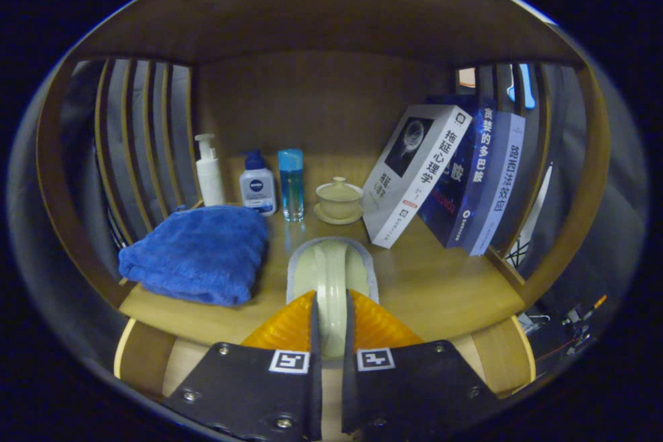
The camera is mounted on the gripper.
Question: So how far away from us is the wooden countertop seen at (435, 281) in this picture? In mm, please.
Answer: It's 256 mm away.

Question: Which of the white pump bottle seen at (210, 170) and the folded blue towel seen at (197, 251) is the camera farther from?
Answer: the white pump bottle

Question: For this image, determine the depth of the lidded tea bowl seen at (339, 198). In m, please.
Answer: Approximately 0.353 m.

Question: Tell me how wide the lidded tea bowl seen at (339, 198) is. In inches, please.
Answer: About 2.8 in across.

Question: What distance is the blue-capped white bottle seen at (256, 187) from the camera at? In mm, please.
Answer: That's 376 mm.

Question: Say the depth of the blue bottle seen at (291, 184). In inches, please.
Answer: Looks like 14.3 in.

